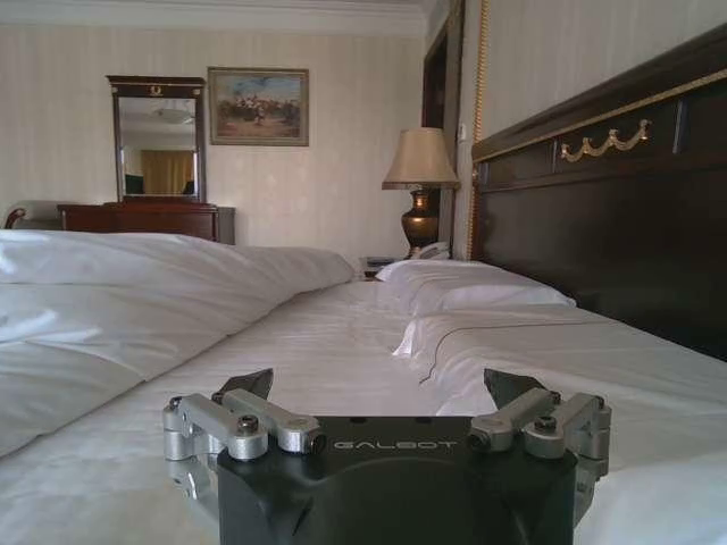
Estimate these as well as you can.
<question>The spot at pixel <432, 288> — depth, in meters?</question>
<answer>Looks like 1.252 meters.</answer>
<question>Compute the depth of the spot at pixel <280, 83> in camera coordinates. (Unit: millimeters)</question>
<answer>Roughly 3522 millimeters from the viewpoint.</answer>
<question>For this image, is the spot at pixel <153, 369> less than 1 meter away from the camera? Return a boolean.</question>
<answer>true</answer>
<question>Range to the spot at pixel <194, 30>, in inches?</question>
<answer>It's 135.6 inches away.</answer>
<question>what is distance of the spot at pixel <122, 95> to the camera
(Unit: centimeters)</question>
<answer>The depth is 344.4 centimeters.</answer>
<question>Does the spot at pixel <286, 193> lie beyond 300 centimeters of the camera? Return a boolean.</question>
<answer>true</answer>
